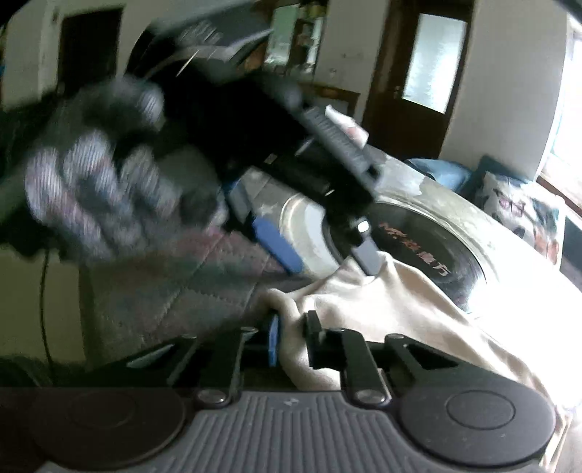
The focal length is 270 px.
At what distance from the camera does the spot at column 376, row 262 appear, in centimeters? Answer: The depth is 18.6 cm.
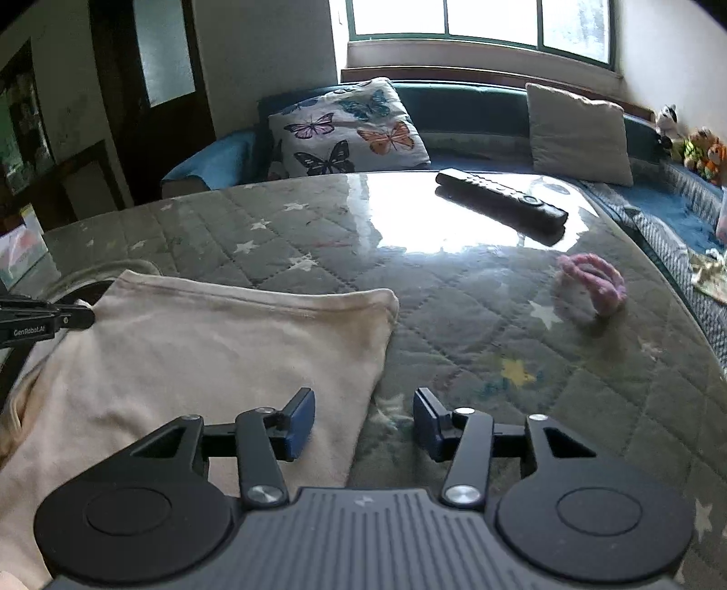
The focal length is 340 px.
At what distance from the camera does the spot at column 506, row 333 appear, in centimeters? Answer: The depth is 20.9 cm.
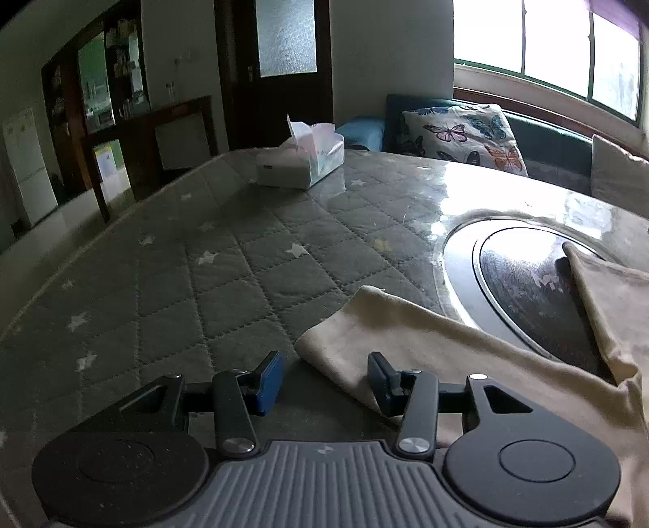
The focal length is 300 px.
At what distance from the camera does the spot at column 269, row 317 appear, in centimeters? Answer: The depth is 21.4 cm.
